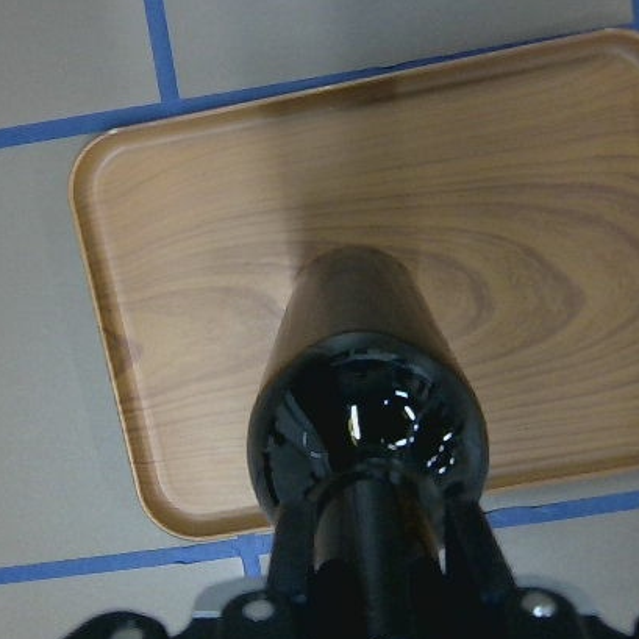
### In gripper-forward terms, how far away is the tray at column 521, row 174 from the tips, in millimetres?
The approach depth from the fingertips to the tray at column 521, row 174 is about 219 mm.

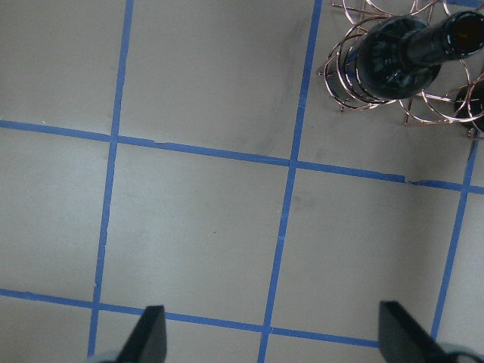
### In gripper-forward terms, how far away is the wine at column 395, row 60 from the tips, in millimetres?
The approach depth from the fingertips to the wine at column 395, row 60 is about 141 mm.

